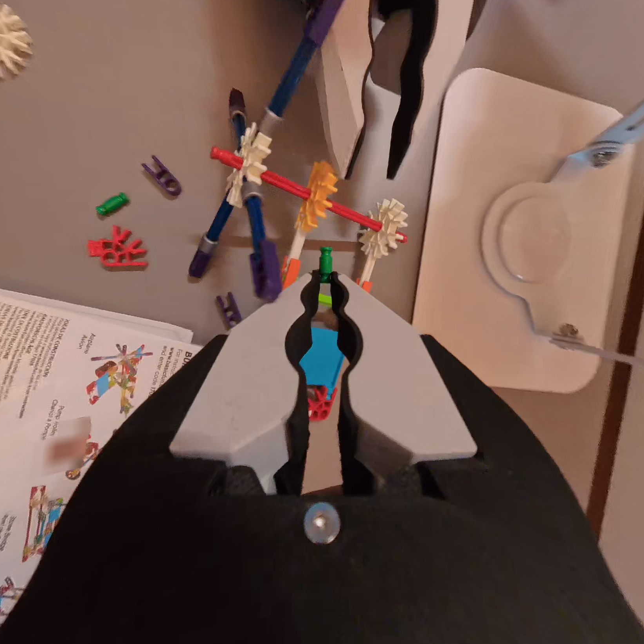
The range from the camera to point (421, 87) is 5.4 inches.
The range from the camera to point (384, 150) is 8.3 inches.
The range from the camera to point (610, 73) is 9.3 inches.
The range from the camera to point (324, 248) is 5.8 inches.
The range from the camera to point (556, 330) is 9.6 inches.
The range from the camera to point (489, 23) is 8.4 inches.
